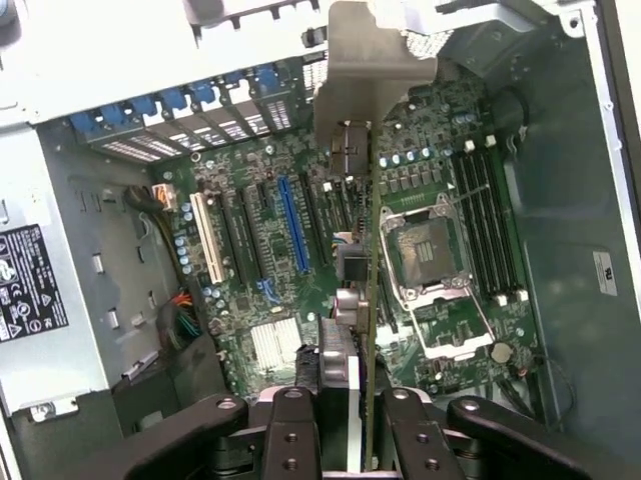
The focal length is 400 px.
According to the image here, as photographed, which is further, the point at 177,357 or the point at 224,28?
the point at 224,28

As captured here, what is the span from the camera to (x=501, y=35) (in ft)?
0.83

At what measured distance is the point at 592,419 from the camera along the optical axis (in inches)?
12.72

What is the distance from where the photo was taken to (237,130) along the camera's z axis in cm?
33.5

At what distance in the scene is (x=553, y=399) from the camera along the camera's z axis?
381mm

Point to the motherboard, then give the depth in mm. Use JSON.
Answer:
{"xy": [250, 300], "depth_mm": 380}

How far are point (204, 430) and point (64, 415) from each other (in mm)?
207

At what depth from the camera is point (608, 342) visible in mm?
277

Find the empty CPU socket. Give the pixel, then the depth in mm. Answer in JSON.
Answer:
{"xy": [422, 251], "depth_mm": 376}

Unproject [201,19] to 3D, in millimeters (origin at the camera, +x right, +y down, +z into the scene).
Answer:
(-114, -217, 377)

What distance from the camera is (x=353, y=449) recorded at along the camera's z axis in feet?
0.38

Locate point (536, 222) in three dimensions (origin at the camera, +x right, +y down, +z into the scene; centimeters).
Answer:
(18.8, -1.9, 34.0)

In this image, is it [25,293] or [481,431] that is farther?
[25,293]

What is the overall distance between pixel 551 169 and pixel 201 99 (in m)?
0.26

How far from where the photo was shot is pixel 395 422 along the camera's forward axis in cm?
9.3

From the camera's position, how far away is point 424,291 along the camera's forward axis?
37.5 centimetres

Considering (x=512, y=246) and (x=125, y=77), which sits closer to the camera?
(x=125, y=77)

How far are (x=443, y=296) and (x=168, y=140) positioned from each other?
10.87 inches

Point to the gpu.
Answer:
[363,289]

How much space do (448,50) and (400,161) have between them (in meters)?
0.10
